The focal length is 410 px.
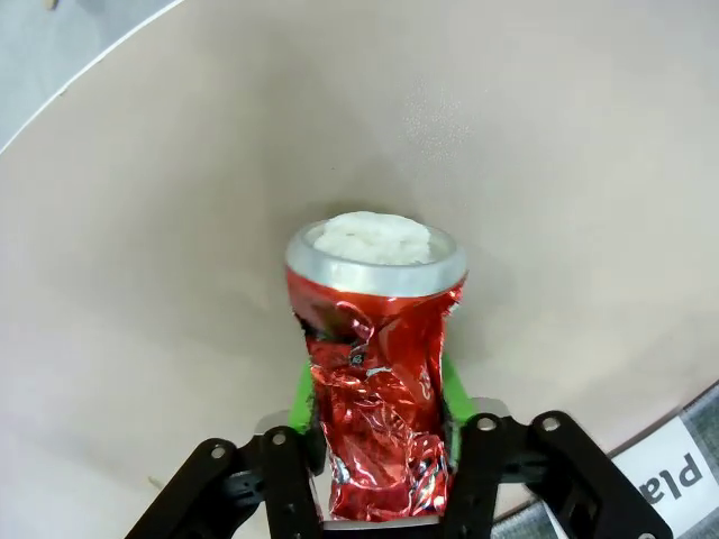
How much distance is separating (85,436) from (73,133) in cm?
15.1

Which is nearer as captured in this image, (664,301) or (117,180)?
(117,180)

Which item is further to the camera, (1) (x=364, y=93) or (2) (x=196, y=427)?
(2) (x=196, y=427)

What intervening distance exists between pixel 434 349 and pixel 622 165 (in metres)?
0.11

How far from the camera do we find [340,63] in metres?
0.12

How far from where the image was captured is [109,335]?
0.478 ft

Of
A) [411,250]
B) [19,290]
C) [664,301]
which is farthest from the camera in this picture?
[664,301]

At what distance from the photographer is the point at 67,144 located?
11.4 cm

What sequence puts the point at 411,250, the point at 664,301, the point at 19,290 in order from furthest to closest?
the point at 664,301 → the point at 19,290 → the point at 411,250

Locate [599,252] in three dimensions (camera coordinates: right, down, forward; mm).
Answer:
(100, -10, 150)

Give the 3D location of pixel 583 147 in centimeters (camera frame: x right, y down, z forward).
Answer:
(8.4, -4.8, 13.2)

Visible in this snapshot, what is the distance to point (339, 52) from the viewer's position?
11.4cm

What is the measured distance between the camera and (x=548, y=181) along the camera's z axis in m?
0.14

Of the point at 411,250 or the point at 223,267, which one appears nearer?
the point at 411,250

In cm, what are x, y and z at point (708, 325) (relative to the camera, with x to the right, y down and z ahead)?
(20.7, 2.9, 17.7)

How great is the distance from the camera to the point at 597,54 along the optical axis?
117 mm

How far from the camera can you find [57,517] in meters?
0.20

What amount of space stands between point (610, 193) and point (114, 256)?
0.19m

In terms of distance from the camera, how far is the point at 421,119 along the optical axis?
0.12 meters

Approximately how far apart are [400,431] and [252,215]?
0.09m

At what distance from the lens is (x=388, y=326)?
4.16 inches

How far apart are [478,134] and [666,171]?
94 mm

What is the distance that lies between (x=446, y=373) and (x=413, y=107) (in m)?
0.09
